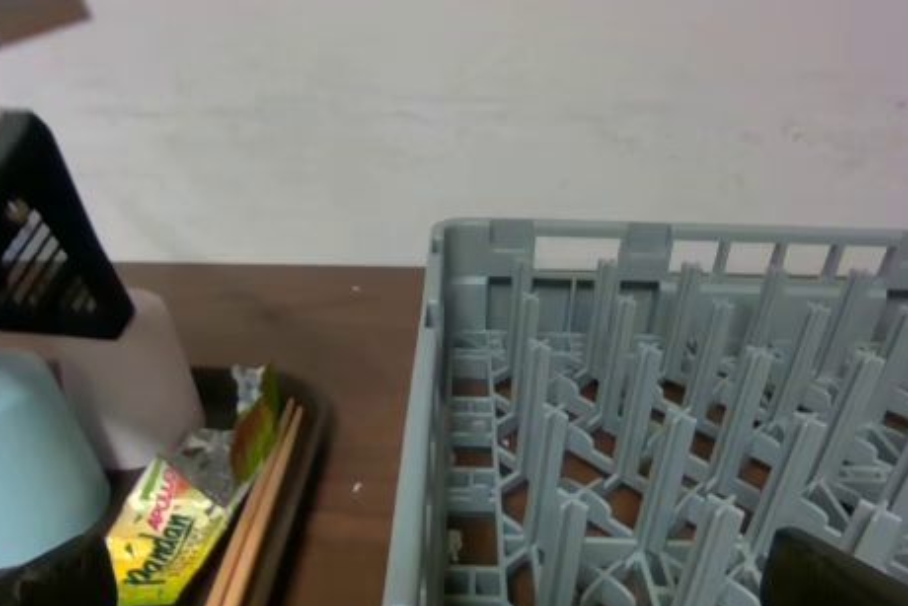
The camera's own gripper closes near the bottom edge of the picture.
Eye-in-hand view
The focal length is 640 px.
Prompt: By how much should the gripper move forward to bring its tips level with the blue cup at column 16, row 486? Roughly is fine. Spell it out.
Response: sixteen centimetres

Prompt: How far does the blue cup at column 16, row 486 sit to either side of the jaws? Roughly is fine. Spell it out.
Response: nineteen centimetres to the left

